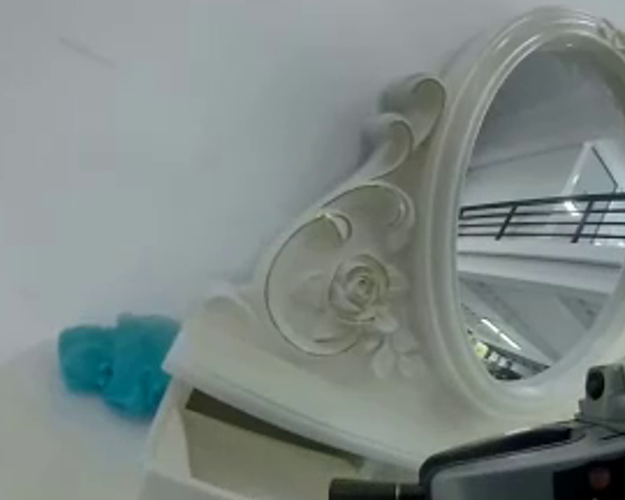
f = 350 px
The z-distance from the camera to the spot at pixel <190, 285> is 33.9 cm.
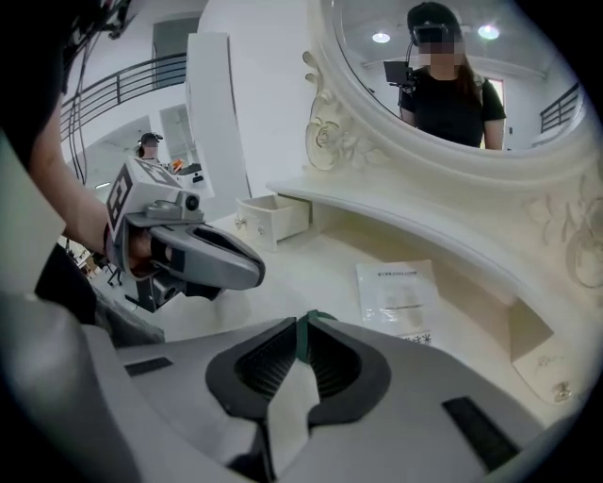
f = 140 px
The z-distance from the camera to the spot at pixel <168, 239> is 8.7 cm.
